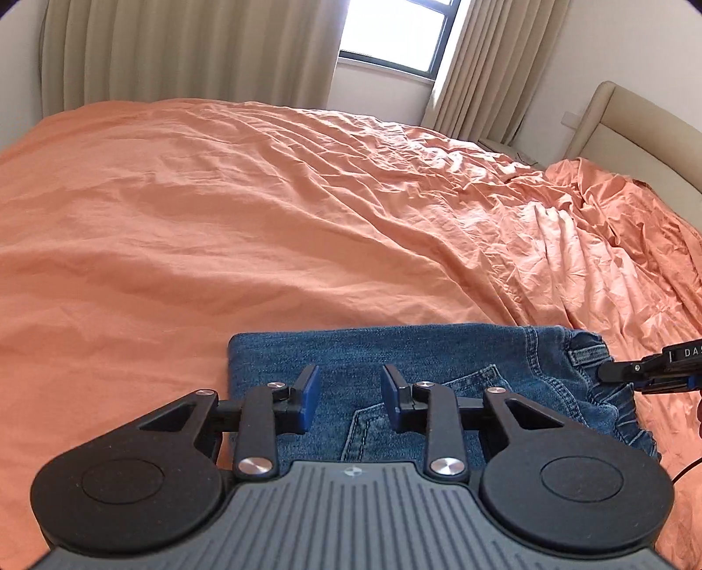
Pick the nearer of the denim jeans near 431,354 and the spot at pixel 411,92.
denim jeans near 431,354
